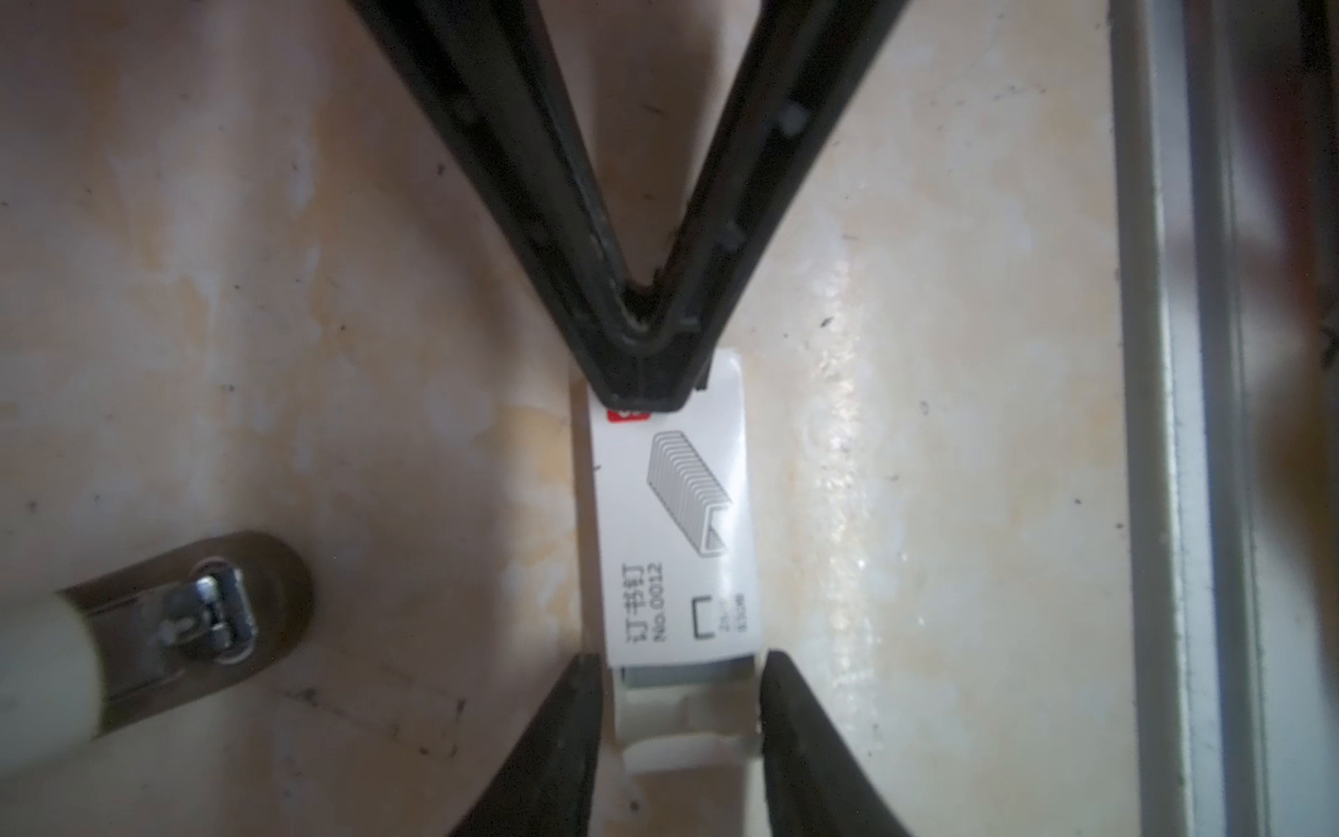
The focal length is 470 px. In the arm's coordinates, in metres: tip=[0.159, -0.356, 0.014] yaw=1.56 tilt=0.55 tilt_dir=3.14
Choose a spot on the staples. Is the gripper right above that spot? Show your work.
Staples: at (668, 676)
Going straight down, the gripper lands at: (676, 685)
Offset right in the picture: about -0.002 m
Offset up in the picture: about 0.003 m
Picture right, in the arm's axes = (cos(yaw), sin(yaw)) = (cos(1.56), sin(1.56)) = (0.011, 1.000)
Picture up, in the arm's axes = (-sin(yaw), cos(yaw)) = (-1.000, 0.011)
Move = offset right * picture right + offset up * picture up = -0.002 * (0.011, 1.000) + 0.003 * (-1.000, 0.011) = (-0.003, -0.002) m
Goal = tip + move = (0.159, -0.356) + (-0.003, -0.002) = (0.156, -0.358) m
Length of the move = sqrt((-0.003)^2 + (-0.002)^2) = 0.004 m
Lined up (within 0.02 m)? 0.004 < 0.02, so yes
